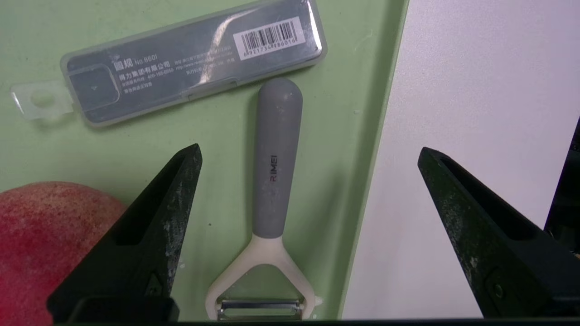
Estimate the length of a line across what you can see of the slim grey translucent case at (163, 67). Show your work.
Real span ≈ 12.6 cm
Edges: (71, 93), (320, 24)
Span in pixels = √((320 - 71)² + (93 - 24)²) = 258 px
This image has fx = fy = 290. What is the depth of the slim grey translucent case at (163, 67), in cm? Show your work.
Distance = focal length × real span / span in pixels = 290 × 12.6 / 258 = 14.2 cm
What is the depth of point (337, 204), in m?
0.178
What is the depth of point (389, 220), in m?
0.185
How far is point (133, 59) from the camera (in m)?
0.140
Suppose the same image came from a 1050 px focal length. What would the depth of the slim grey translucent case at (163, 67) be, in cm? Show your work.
Distance = focal length × real span / span in pixels = 1050 × 12.6 / 258 = 51.3 cm
